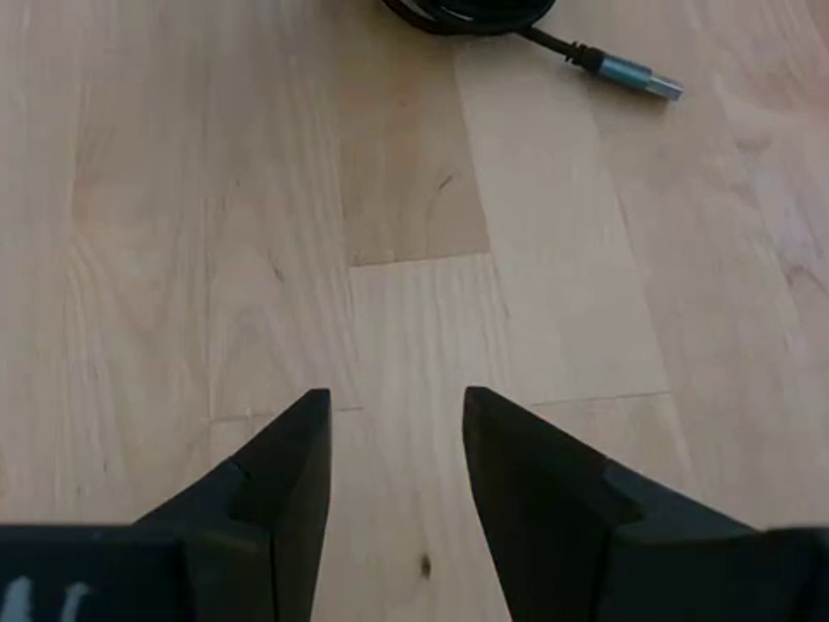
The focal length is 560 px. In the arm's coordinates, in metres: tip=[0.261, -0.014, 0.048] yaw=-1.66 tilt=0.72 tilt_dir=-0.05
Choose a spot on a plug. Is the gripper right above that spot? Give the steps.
Plug: at (634, 76)
Where the gripper would land: (385, 445)
Error right in the picture ≈ 0.090 m
Error up in the picture ≈ 0.125 m
Picture right, in the arm's axes = (cos(yaw), sin(yaw)) = (cos(-1.66), sin(-1.66)) = (-0.089, -0.996)
Picture up, in the arm's axes = (-sin(yaw), cos(yaw)) = (0.996, -0.089)
Move = error right × picture right + error up × picture up = 0.090 × (-0.089, -0.996) + 0.125 × (0.996, -0.089) = (0.116, -0.101) m
Goal = tip + move = (0.261, -0.014) + (0.116, -0.101) = (0.377, -0.115) m
Length of the move = √(0.116² + (-0.101)²) = 0.154 m
Lined up (within 0.02 m)? 0.154 ≥ 0.02, so no
